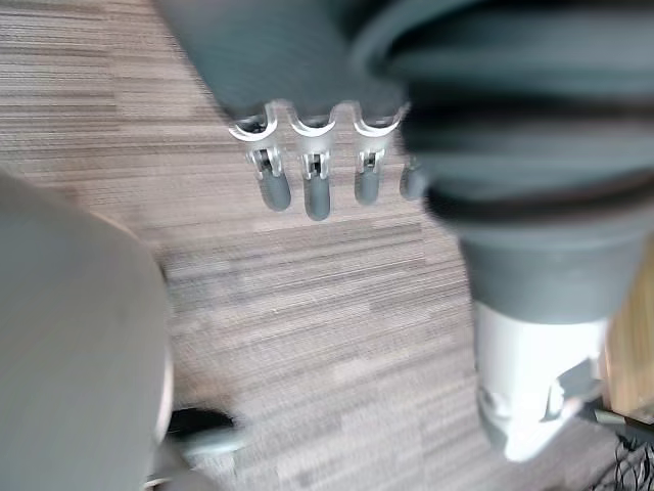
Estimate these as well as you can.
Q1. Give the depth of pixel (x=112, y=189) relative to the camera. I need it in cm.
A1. approx. 47 cm

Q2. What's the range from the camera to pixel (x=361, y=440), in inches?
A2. approx. 25 in

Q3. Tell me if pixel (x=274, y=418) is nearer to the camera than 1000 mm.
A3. yep

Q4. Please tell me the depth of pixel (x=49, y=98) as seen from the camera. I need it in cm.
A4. approx. 44 cm

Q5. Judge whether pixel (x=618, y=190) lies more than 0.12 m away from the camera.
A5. nope

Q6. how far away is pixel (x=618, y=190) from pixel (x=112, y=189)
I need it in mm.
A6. approx. 571 mm

